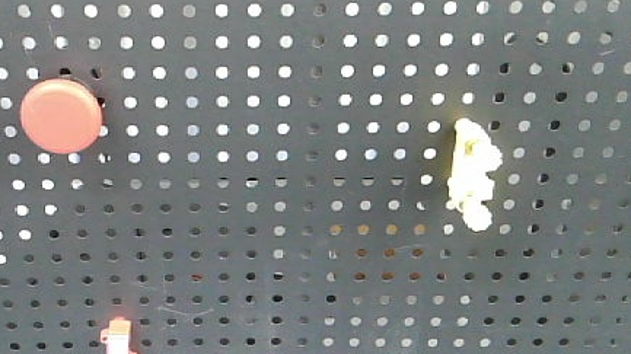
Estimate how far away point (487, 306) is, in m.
0.429
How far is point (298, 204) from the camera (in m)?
0.397
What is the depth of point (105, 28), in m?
0.350
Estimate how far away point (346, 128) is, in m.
0.375
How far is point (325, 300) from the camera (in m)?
0.425
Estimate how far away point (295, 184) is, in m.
0.390
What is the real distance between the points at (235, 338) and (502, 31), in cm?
23.0
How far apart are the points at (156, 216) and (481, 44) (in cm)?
19.3
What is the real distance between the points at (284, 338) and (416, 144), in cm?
14.4
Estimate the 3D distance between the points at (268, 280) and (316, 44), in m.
0.142
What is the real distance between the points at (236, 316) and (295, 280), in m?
0.043
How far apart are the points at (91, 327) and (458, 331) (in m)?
0.222
